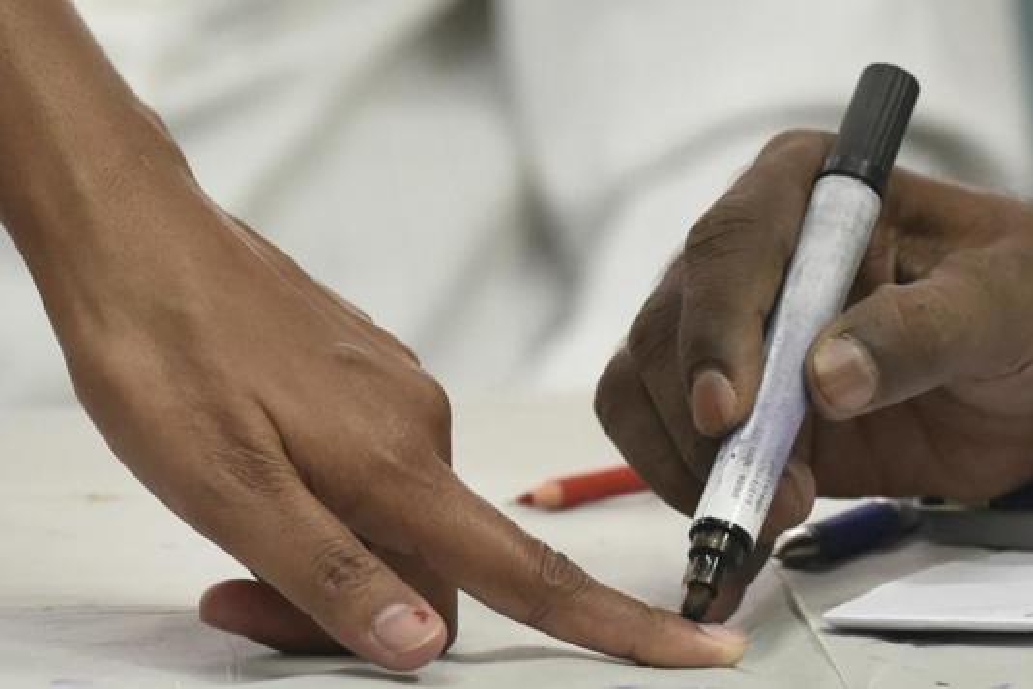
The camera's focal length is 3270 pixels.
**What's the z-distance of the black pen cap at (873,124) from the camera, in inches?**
The depth is 30.8 in.

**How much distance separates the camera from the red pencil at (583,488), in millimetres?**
The depth is 897 mm.

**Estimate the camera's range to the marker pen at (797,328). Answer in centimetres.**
74.0 cm from the camera.

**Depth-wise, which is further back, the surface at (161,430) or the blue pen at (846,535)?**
The blue pen at (846,535) is further.

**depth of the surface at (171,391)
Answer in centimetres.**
68.1 cm or so.

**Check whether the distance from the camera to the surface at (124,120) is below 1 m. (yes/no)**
yes

